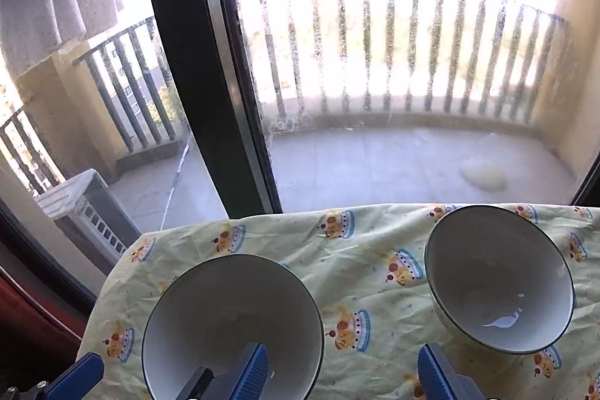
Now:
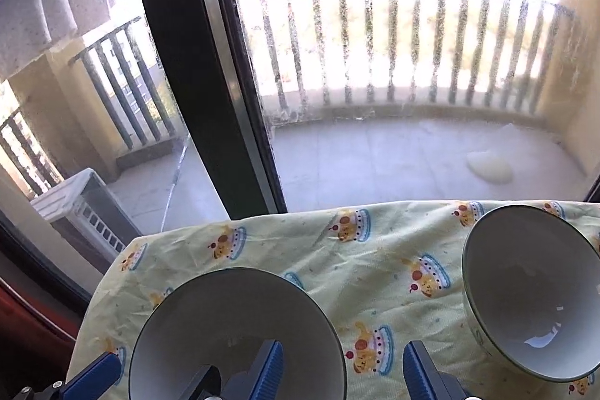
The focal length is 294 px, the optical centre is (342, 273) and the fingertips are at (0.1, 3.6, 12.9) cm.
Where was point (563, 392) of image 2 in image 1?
[528, 373]
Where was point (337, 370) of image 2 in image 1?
[317, 349]
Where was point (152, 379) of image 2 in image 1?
[162, 349]
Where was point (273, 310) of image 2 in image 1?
[268, 290]
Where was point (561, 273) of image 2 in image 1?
[522, 265]
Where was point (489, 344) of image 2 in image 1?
[453, 325]
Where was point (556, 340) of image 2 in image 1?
[517, 323]
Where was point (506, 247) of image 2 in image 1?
[469, 242]
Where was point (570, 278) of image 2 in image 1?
[531, 270]
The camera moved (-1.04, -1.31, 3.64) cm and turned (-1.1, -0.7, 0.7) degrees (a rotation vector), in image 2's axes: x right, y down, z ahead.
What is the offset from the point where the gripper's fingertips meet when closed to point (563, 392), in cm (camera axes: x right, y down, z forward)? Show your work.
Match in image 1: (528, 373)
Lens distortion: too large to triangulate
Depth by eye ≈ 17.2 cm
Right of the camera ≈ 17.7 cm
Down from the camera ≈ 9.5 cm
Offset = (right, down, depth) - fingertips = (17.7, 9.5, 17.2) - (0.1, 3.6, 12.9) = (17.6, 5.9, 4.3) cm
Between the fingers? no
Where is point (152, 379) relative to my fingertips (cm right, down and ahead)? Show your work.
Match in image 1: (162, 349)
Lens distortion: too large to triangulate
Depth by eye ≈ 13.9 cm
Right of the camera ≈ -11.2 cm
Down from the camera ≈ 6.3 cm
Offset = (right, down, depth) - fingertips = (-11.2, 6.3, 13.9) - (0.1, 3.6, 12.9) = (-11.3, 2.7, 1.0) cm
Between the fingers? no
